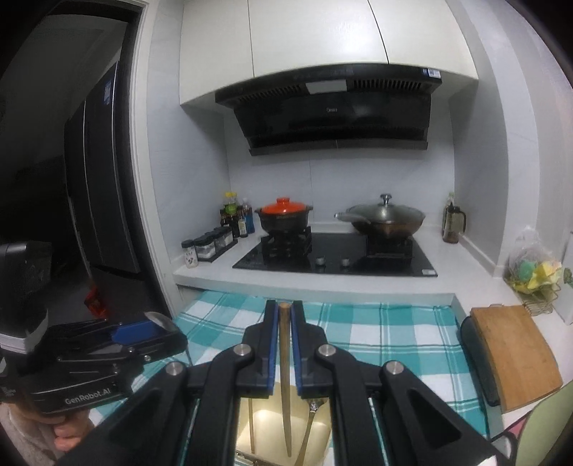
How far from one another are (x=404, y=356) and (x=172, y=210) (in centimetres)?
94.1

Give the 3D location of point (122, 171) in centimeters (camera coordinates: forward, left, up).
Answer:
(64.2, 61.7, 29.5)

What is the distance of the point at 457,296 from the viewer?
48.0cm

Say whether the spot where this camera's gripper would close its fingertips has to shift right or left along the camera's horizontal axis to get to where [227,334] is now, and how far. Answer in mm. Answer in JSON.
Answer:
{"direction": "left", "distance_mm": 156}

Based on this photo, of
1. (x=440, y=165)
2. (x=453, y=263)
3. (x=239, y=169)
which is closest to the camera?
(x=453, y=263)

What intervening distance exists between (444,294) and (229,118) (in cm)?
133.7

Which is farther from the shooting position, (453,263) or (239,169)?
(239,169)

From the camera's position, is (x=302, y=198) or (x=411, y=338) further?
(x=302, y=198)

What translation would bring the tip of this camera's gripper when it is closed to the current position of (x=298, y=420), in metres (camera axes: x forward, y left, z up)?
(0.180, -0.027, -0.275)

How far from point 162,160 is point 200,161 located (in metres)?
0.257

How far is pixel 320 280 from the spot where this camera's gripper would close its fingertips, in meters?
0.576

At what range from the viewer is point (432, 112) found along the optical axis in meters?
0.756

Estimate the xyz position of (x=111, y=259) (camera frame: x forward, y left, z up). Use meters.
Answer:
(0.935, 0.940, -0.061)

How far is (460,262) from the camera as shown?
2.135 feet

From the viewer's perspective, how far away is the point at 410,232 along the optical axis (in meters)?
0.703

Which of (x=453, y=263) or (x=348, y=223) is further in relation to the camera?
(x=348, y=223)

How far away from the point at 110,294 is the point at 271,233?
115.7cm

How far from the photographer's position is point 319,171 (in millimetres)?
1071

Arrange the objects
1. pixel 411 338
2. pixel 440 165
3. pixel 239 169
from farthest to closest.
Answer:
pixel 239 169 > pixel 440 165 > pixel 411 338

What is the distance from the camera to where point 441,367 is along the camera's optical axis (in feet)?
1.134

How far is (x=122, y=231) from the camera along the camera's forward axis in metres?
0.791

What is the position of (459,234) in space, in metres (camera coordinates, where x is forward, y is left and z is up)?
(0.811, -0.852, 0.065)

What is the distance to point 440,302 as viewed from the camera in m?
0.526

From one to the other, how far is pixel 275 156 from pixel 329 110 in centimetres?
41.1

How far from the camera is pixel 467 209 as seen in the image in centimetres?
72.7

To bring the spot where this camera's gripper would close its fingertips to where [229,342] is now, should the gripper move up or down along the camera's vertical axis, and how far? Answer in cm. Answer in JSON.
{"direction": "down", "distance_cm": 21.4}

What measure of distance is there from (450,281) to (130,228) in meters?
1.188
